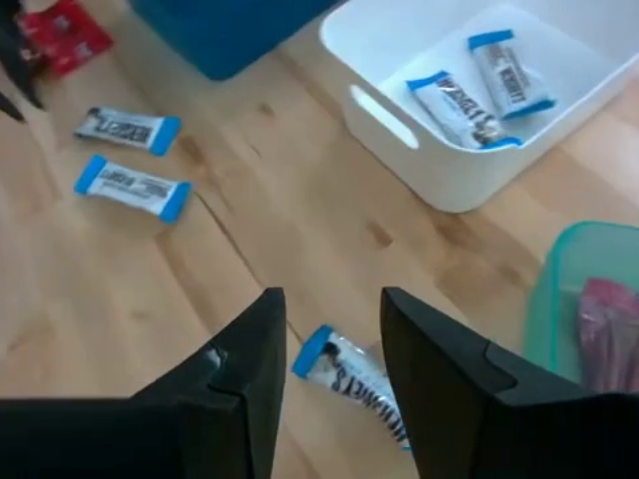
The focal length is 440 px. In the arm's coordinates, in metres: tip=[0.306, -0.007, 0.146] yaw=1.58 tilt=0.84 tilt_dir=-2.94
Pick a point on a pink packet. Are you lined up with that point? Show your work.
Pink packet: at (627, 333)
Where the gripper would land if lowered vertically: (377, 386)
Error right in the picture ≈ 0.131 m
Error up in the picture ≈ 0.023 m
Picture right, in the arm's axes = (cos(yaw), sin(yaw)) = (cos(1.58), sin(1.58)) = (-0.009, 1.000)
Picture up, in the arm's axes = (-sin(yaw), cos(yaw)) = (-1.000, -0.009)
Move = error right × picture right + error up × picture up = 0.131 × (-0.009, 1.000) + 0.023 × (-1.000, -0.009) = (-0.024, 0.131) m
Target = tip + move = (0.306, -0.007) + (-0.024, 0.131) = (0.282, 0.124) m
Distance to move = √((-0.024)² + 0.131²) = 0.133 m
Lined up (within 0.02 m)? 0.133 ≥ 0.02, so no
